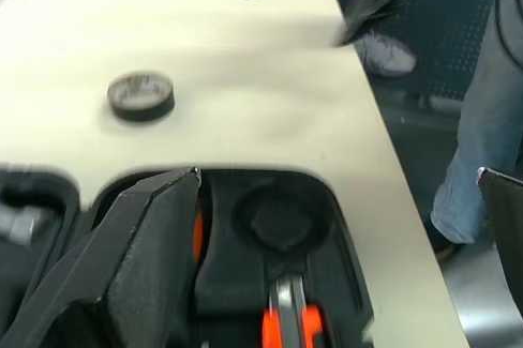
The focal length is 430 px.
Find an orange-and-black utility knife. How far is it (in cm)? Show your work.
Pixel: (293, 346)
Edges: (263, 340), (323, 340)
Apparent span = 323 − 263 = 60 px
Actual span ≈ 2.8 cm
Depth = focal length × actual span ÷ apparent span = 430 × 2.8 ÷ 60 = 20.1 cm
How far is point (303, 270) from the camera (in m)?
0.223
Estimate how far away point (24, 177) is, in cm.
24.0
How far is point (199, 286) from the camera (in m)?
0.207
